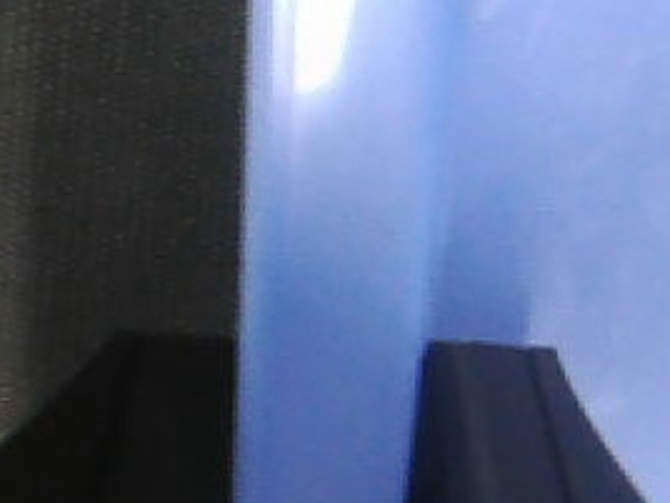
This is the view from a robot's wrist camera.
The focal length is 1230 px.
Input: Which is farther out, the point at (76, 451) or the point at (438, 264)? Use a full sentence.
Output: For the point at (76, 451) versus the point at (438, 264), the deeper object is the point at (438, 264).
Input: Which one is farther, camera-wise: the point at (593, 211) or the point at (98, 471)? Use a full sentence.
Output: Measured from the camera, the farther of the point at (593, 211) and the point at (98, 471) is the point at (593, 211).
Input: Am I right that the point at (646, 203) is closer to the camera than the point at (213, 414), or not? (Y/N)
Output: N
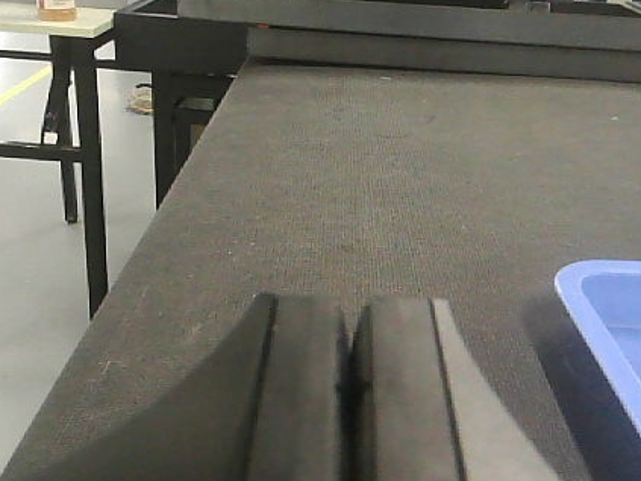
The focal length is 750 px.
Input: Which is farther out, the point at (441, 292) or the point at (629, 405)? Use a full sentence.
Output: For the point at (441, 292) versus the point at (629, 405), the deeper object is the point at (441, 292).
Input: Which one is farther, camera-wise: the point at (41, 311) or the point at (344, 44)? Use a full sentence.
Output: Measured from the camera, the farther of the point at (41, 311) and the point at (344, 44) is the point at (41, 311).
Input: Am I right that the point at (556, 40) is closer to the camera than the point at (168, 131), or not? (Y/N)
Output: Y
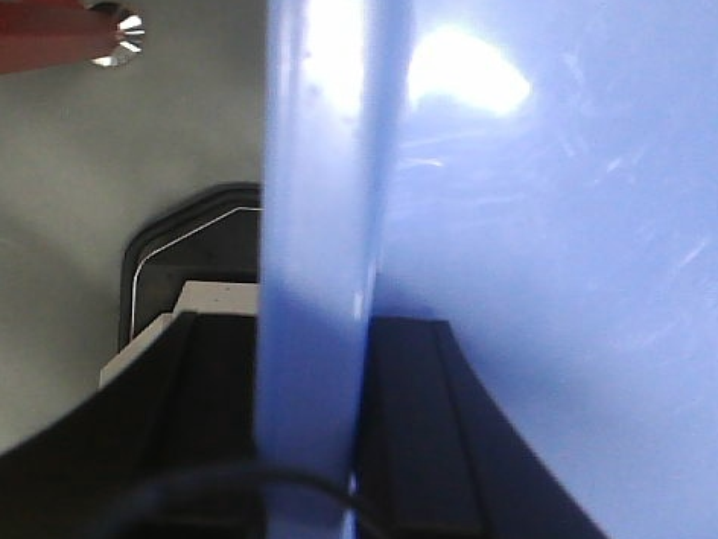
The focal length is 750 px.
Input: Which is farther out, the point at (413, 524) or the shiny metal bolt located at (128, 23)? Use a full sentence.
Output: For the point at (413, 524) versus the shiny metal bolt located at (128, 23), the deeper object is the shiny metal bolt located at (128, 23).
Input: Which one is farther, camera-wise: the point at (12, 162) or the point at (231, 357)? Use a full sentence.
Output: Measured from the camera, the farther of the point at (12, 162) and the point at (231, 357) is the point at (12, 162).
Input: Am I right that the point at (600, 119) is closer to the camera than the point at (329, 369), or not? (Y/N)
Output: N
